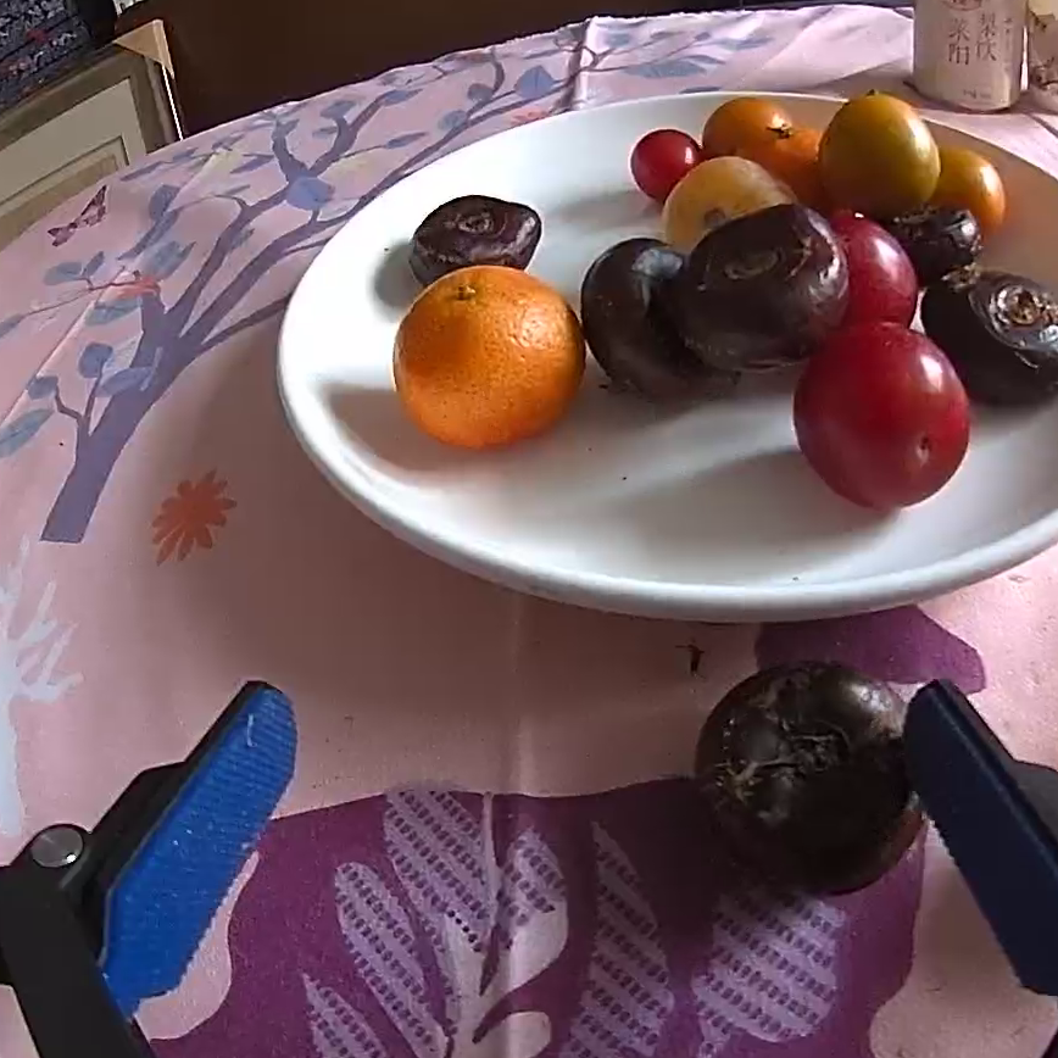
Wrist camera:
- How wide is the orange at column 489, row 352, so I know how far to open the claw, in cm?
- 4.5 cm.
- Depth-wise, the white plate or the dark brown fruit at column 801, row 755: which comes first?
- The dark brown fruit.
